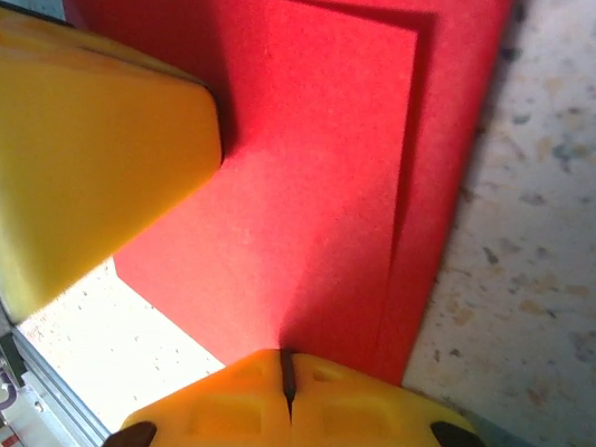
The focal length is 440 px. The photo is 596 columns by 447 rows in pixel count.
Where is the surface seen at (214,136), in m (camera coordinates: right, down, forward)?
(-0.014, -0.014, 0.071)

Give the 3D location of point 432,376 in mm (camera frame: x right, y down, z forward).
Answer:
(21, 24, 70)

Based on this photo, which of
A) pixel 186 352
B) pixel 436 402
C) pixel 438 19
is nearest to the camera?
pixel 438 19

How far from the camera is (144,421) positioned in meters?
0.063

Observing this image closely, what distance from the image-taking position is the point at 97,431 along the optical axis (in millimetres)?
271

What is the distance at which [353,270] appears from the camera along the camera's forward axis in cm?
6.8

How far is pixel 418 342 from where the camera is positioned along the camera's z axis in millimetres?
69

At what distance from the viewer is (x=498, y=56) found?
45 mm

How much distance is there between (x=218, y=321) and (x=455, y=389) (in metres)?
0.058

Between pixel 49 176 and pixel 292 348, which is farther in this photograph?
pixel 292 348

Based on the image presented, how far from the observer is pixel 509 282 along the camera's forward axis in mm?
55

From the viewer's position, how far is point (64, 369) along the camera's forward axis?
26.2 cm

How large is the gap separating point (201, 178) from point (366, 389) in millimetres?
44

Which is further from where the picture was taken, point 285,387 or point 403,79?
point 285,387

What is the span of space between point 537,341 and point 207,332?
0.260 feet

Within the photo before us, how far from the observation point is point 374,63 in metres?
0.052

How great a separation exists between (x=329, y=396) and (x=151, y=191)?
0.043 m

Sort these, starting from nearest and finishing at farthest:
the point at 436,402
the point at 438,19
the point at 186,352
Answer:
the point at 438,19 < the point at 436,402 < the point at 186,352

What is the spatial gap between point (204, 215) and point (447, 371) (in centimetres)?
5.4

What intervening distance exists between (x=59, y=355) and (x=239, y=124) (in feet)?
0.794

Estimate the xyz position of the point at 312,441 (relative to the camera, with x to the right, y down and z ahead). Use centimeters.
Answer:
(0.2, 2.9, 5.8)

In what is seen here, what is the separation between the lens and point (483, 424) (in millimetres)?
67
